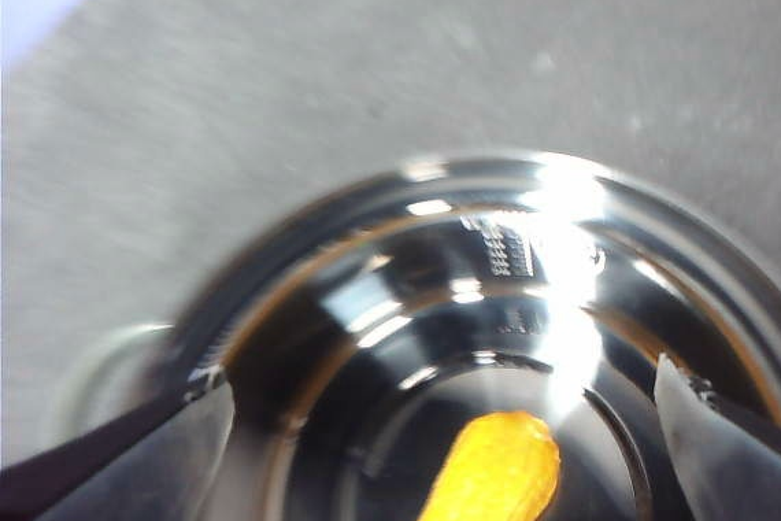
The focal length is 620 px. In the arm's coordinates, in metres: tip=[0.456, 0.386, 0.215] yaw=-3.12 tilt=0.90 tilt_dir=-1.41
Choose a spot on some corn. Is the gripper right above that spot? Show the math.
Corn: at (493, 481)
Going straight down, the gripper lands at: (494, 481)
Gap right in the image ≈ 0.000 m
Gap up in the image ≈ 0.000 m
Image right, in the arm's axes = (cos(yaw), sin(yaw)) = (cos(-3.12), sin(-3.12)) = (-1.000, -0.022)
Image up, in the arm's axes = (-sin(yaw), cos(yaw)) = (0.022, -1.000)
Move = gap right × image right + gap up × image up = 0.000 × (-1.000, -0.022) + 0.000 × (0.022, -1.000) = (0.000, 0.000) m
New position = tip + move = (0.456, 0.386) + (0.000, 0.000) = (0.456, 0.386) m
Distance to move = √(0.000² + 0.000²) = 0.000 m
Lined up (within 0.02 m)? 0.000 < 0.02, so yes
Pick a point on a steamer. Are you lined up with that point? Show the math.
Steamer: at (547, 187)
Going straight down, the gripper lands at: (494, 481)
Gap right in the image ≈ 0.027 m
Gap up in the image ≈ 0.091 m
Image right, in the arm's axes = (cos(yaw), sin(yaw)) = (cos(-3.12), sin(-3.12)) = (-1.000, -0.022)
Image up, in the arm's axes = (-sin(yaw), cos(yaw)) = (0.022, -1.000)
Move = gap right × image right + gap up × image up = 0.027 × (-1.000, -0.022) + 0.091 × (0.022, -1.000) = (-0.025, -0.092) m
New position = tip + move = (0.456, 0.386) + (-0.025, -0.092) = (0.431, 0.294) m
Distance to move = √((-0.025)² + (-0.092)²) = 0.095 m
Lined up (within 0.02 m)? 0.095 ≥ 0.02, so no
